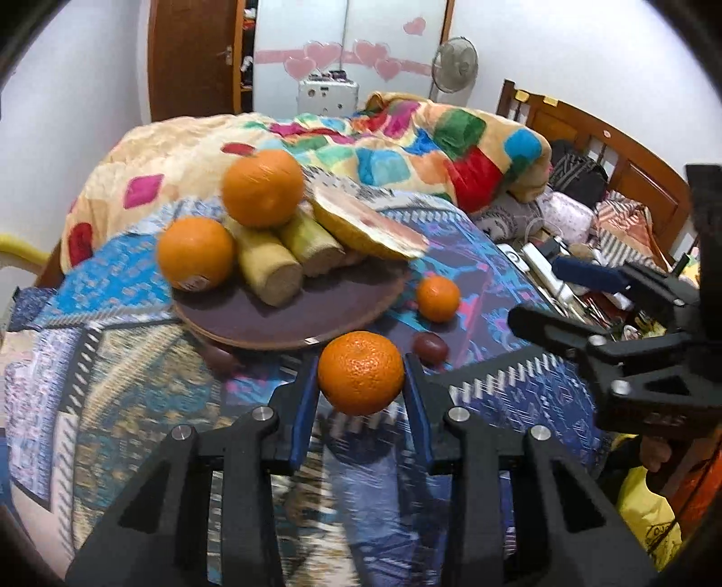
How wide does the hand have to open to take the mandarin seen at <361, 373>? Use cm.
3.5 centimetres
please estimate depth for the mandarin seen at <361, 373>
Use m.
0.101 metres
